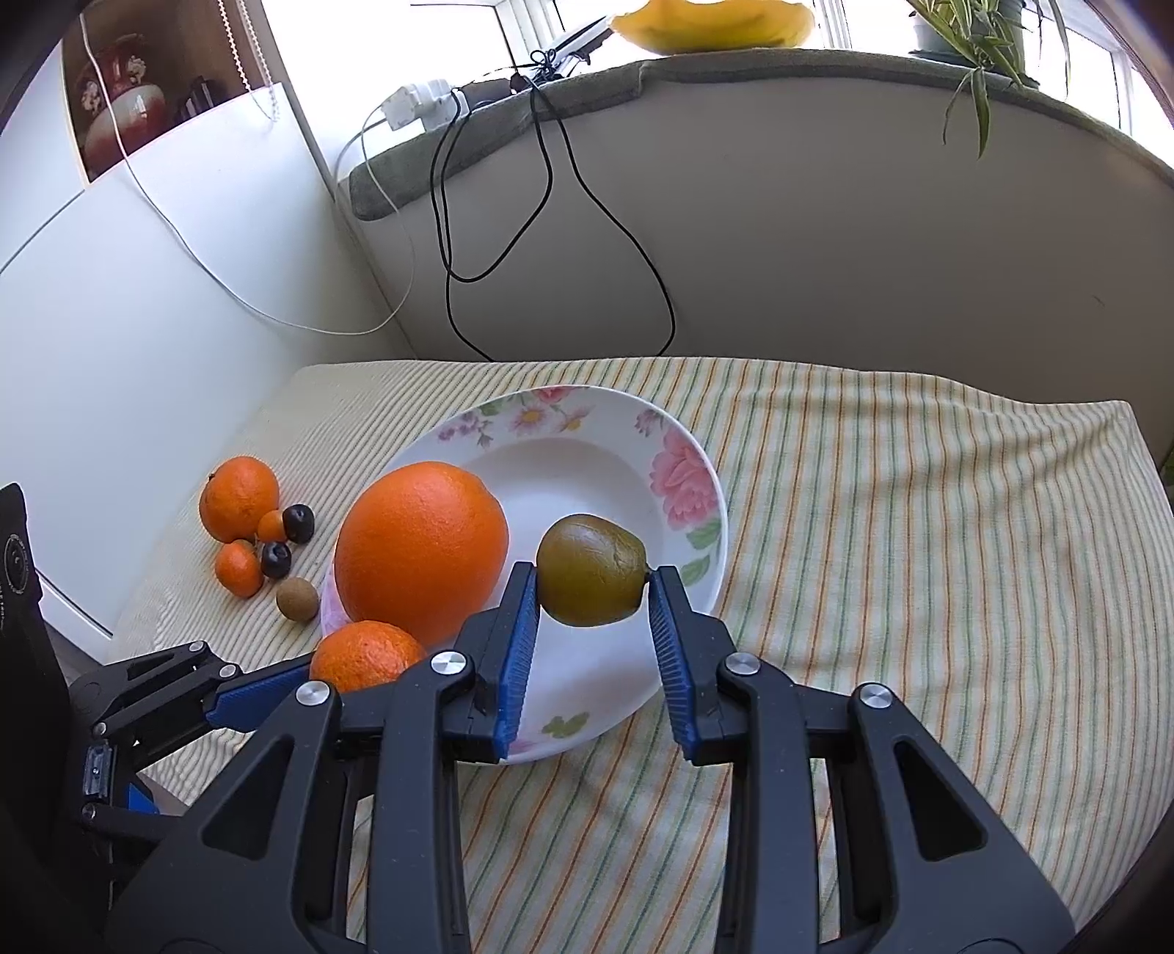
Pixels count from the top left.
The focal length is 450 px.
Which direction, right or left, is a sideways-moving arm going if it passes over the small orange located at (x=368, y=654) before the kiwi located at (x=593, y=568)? right
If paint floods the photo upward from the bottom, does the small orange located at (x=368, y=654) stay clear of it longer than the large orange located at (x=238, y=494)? no
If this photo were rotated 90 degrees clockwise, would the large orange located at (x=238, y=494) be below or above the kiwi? above
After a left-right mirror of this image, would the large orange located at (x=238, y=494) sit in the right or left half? right
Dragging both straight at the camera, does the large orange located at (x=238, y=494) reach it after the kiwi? yes
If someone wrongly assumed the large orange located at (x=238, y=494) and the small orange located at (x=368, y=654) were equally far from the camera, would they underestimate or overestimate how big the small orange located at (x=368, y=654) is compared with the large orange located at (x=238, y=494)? overestimate
